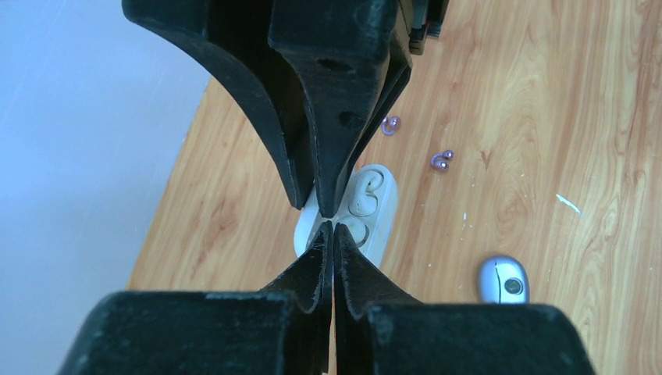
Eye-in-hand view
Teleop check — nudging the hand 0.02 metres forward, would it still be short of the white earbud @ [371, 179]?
Yes.
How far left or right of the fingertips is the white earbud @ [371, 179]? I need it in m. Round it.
Right by 0.02 metres.
